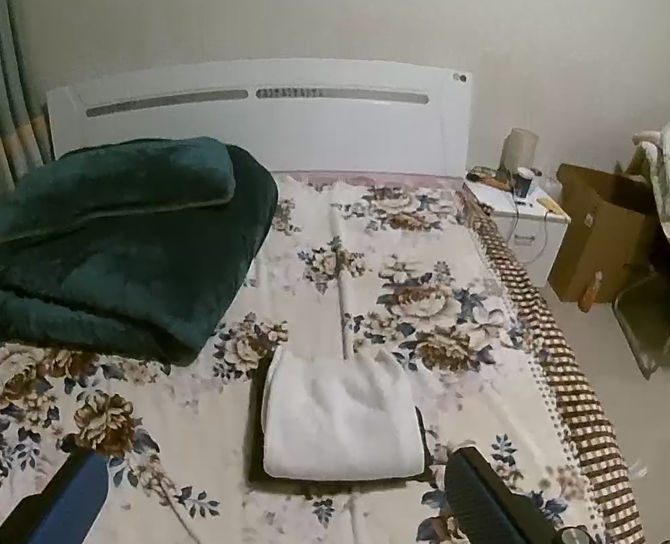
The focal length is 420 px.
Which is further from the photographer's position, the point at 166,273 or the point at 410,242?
the point at 410,242

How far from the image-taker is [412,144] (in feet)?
5.452

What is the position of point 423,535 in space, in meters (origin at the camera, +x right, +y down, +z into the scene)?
(0.156, 0.408, 0.554)

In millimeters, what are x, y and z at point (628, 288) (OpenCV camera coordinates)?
(1543, 26, 1783)

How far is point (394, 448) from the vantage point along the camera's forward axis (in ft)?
1.966

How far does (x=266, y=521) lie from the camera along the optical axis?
55.8 cm

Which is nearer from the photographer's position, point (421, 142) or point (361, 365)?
point (361, 365)

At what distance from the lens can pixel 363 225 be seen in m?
1.315

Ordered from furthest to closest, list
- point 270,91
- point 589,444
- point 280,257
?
point 270,91 > point 280,257 > point 589,444

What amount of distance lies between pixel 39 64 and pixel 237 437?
1.721 metres

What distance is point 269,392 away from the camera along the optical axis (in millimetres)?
649

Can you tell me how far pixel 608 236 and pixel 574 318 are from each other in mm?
425

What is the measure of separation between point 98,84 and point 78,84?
100 millimetres

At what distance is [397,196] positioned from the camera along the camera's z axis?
150.8 cm

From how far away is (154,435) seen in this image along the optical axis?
2.156ft

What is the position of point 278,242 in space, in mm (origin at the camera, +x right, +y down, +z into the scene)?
(-162, -87, 1203)

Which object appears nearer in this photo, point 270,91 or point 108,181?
point 108,181

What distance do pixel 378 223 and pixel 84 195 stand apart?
87.3 cm

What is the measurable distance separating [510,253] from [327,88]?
0.911 metres

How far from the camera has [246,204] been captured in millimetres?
1097

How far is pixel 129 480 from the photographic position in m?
0.576

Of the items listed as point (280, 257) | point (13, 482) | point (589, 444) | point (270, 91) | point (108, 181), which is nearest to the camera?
point (13, 482)

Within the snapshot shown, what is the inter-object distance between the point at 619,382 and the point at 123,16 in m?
2.517
